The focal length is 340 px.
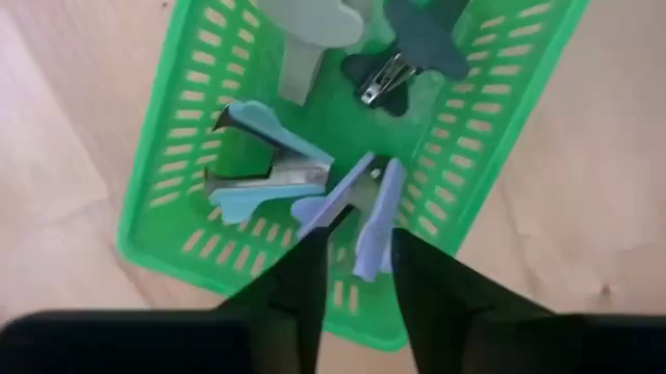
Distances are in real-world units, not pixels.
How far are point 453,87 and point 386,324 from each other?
10.4cm

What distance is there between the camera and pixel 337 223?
0.486 feet

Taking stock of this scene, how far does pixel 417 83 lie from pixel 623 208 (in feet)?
0.41

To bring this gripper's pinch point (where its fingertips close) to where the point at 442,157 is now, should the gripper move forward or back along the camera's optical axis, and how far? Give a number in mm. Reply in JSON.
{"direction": "forward", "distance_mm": 27}

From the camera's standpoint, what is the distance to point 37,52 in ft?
0.51

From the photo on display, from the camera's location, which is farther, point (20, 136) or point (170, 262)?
point (20, 136)

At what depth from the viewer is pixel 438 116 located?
0.15 m

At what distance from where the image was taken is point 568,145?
6.44 inches

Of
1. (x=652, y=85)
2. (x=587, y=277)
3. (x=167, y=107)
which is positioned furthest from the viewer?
(x=587, y=277)

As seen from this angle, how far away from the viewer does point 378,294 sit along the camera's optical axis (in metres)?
0.13

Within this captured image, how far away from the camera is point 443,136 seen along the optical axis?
0.466ft

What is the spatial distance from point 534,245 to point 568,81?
0.272ft

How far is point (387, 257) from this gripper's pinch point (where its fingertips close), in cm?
2.9

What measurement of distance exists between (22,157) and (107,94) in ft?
0.19

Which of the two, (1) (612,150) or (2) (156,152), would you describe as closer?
(2) (156,152)

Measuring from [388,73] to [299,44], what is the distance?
43mm

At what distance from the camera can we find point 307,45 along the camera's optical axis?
4.76 inches

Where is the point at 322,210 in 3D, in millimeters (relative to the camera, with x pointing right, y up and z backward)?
(-4, -10, -143)

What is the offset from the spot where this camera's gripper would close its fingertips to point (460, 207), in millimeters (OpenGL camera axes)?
(32, 12, -2)

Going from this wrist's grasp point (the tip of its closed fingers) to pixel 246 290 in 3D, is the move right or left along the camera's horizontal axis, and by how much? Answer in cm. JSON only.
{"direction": "left", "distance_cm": 2.8}

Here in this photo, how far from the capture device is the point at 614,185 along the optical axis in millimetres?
168

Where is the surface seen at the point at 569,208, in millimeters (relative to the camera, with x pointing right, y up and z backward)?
(122, -11, -171)

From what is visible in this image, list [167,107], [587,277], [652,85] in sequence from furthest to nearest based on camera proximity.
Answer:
[587,277] → [652,85] → [167,107]

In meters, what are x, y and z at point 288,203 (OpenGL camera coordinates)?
(-0.021, -0.008, -0.164)

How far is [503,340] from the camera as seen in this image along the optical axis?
49mm

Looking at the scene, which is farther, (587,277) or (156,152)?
(587,277)

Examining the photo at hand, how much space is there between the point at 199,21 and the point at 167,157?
0.149 ft
